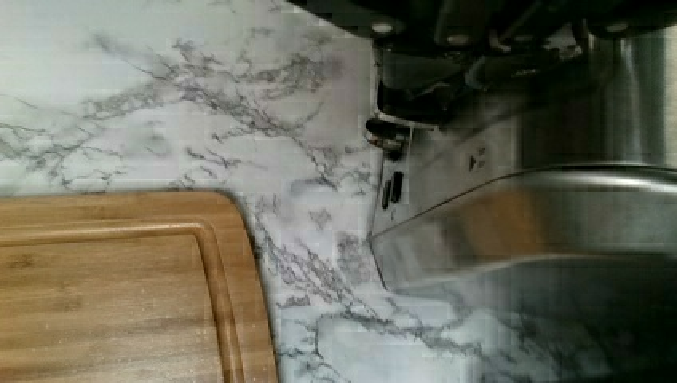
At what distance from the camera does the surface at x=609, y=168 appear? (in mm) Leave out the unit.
127
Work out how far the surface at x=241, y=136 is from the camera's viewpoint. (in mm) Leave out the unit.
295
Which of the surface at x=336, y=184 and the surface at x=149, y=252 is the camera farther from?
surface at x=336, y=184
